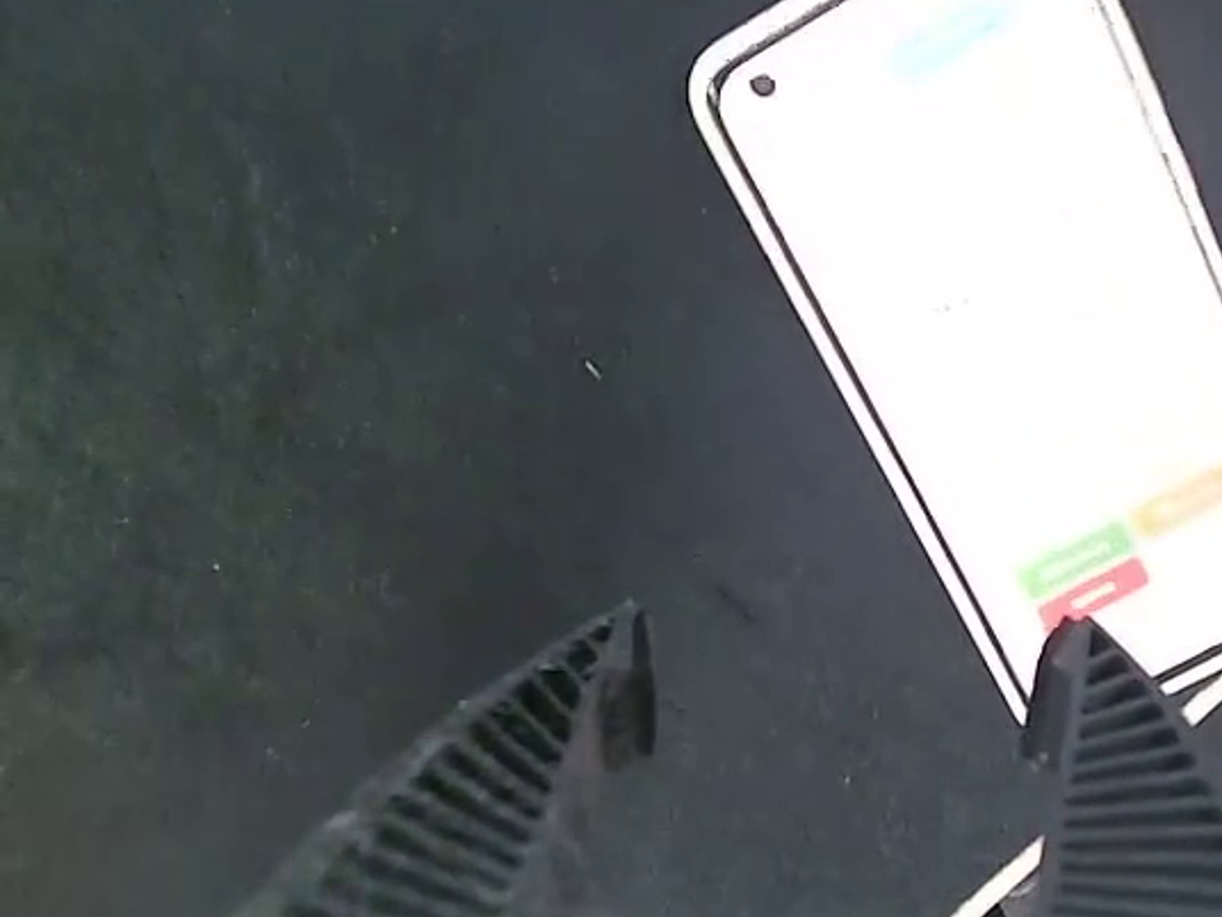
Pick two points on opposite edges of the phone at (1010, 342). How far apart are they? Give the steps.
True size ~ 7.8 cm
Edges: (857, 425), (1213, 234)
Apparent size = sqrt((1213 - 857)**2 + (425 - 234)**2) = 404 px
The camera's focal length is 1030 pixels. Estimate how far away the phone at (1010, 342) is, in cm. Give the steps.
Depth = focal length * true size / apparent size = 1030 * 7.8 / 404 = 19.9 cm
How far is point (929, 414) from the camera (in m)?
0.21
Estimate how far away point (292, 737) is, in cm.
23.5
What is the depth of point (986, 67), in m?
0.19
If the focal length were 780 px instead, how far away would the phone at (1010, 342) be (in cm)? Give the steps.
Depth = focal length * true size / apparent size = 780 * 7.8 / 404 = 15.1 cm
